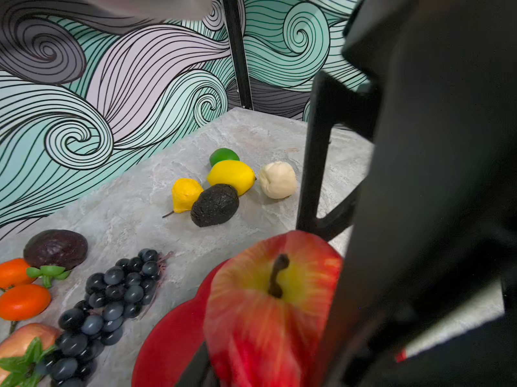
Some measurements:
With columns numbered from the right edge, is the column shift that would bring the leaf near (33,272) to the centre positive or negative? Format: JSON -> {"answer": "negative"}
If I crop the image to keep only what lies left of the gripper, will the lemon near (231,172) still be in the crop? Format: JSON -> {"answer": "yes"}
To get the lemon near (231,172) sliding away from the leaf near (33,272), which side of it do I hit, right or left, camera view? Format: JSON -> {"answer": "left"}
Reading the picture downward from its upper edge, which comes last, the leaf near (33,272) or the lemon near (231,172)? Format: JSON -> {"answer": "the leaf"}
